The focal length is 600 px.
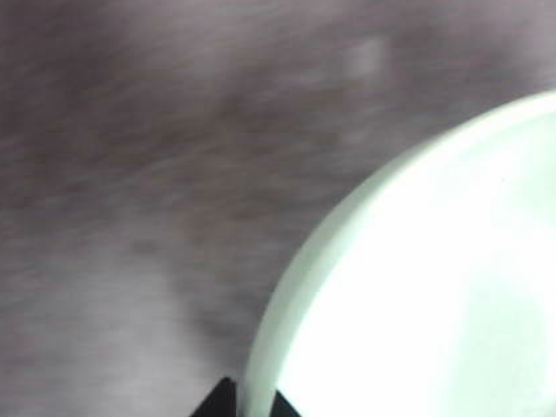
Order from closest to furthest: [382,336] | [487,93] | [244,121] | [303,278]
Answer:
[303,278] < [382,336] < [244,121] < [487,93]

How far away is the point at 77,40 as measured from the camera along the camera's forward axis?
0.514ft

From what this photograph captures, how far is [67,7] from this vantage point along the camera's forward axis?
0.511ft

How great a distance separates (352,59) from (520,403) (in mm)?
106

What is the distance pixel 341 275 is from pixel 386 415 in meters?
0.037

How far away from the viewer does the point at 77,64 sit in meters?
0.157

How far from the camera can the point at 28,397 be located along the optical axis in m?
0.153

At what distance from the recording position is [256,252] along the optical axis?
0.174 m

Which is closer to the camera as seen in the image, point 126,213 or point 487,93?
point 126,213

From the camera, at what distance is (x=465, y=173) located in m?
0.138

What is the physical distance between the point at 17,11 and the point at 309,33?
78mm

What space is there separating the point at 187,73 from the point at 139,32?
0.053 ft

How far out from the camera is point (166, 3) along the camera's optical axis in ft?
0.538

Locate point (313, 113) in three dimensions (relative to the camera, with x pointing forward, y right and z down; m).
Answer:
(0.179, 0.010, -0.028)

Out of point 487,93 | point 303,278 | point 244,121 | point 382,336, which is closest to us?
point 303,278

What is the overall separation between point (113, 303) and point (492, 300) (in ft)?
0.325

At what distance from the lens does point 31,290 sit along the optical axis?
153 mm

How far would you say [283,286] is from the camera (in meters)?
0.106

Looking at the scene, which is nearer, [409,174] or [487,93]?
[409,174]

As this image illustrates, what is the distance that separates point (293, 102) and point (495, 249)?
0.225 ft

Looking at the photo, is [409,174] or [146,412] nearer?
[409,174]

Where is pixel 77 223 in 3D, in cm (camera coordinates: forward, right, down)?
(15.7, -5.3, 0.4)

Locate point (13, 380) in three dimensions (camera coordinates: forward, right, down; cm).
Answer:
(15.2, -6.9, 4.5)
